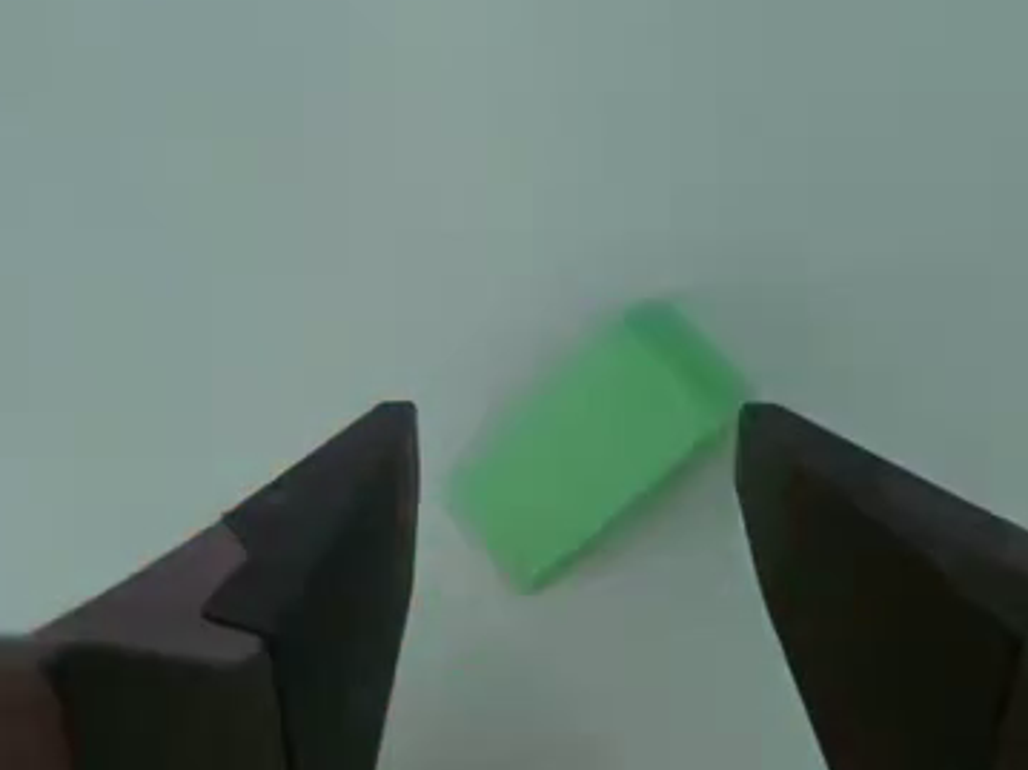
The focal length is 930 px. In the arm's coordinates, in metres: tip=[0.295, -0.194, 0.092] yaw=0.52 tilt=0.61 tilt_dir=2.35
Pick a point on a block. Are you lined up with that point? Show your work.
Block: at (594, 439)
Where the gripper would land if lowered straight down: (617, 483)
Error right in the picture ≈ -0.004 m
Error up in the picture ≈ 0.009 m
Picture right, in the arm's axes = (cos(yaw), sin(yaw)) = (cos(0.52), sin(0.52)) = (0.868, 0.497)
Picture up, in the arm's axes = (-sin(yaw), cos(yaw)) = (-0.497, 0.868)
Move = error right × picture right + error up × picture up = -0.004 × (0.868, 0.497) + 0.009 × (-0.497, 0.868) = (-0.008, 0.006) m
Goal = tip + move = (0.295, -0.194) + (-0.008, 0.006) = (0.287, -0.188) m
Length of the move = √((-0.008)² + 0.006²) = 0.010 m
Lined up (within 0.02 m)? 0.010 < 0.02, so yes
